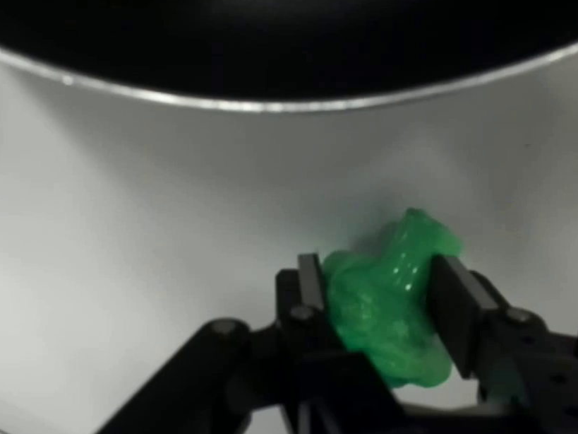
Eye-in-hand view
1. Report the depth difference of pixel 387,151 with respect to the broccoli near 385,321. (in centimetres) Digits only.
3.5
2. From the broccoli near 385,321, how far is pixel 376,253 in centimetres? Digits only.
4.9
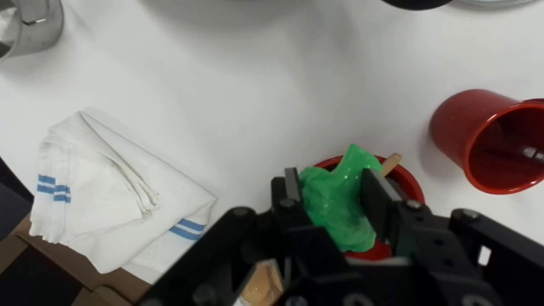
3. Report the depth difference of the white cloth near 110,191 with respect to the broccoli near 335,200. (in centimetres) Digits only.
22.0
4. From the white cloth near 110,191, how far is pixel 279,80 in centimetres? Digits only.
23.8
